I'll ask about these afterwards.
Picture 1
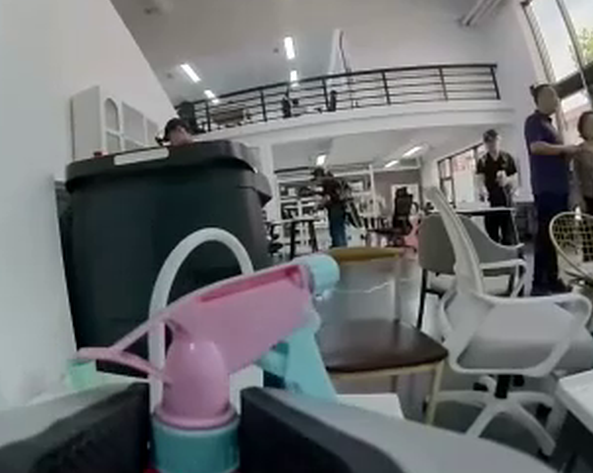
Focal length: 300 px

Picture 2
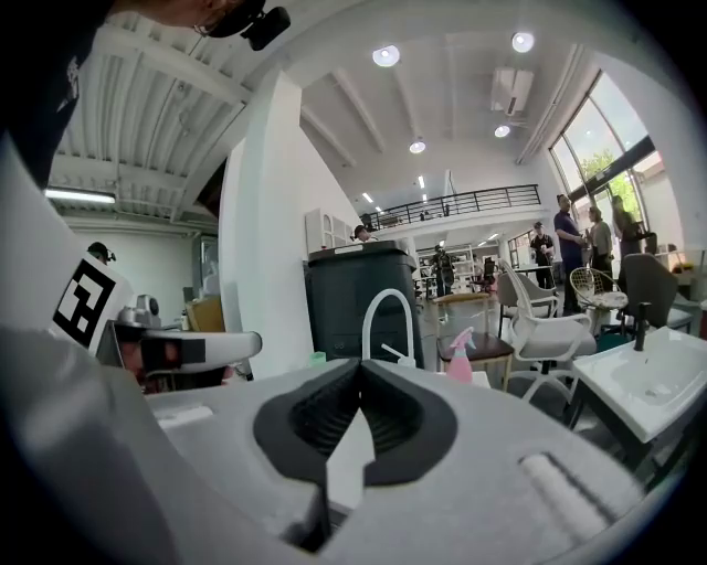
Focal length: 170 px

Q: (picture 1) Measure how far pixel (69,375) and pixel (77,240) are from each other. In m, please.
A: 0.362 metres
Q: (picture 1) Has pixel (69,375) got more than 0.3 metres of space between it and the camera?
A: yes
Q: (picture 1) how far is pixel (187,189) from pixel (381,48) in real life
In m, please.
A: 6.574 metres
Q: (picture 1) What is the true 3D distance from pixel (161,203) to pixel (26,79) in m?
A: 0.468 metres
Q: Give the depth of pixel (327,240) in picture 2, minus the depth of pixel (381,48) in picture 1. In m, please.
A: -3.511 metres
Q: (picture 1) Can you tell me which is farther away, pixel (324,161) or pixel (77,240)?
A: pixel (324,161)
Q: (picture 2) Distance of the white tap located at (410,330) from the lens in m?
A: 0.482 metres
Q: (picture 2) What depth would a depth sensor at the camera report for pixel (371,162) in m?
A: 5.398 metres
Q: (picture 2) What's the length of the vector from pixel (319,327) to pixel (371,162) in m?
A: 6.491 metres
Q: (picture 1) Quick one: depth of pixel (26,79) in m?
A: 0.459 metres
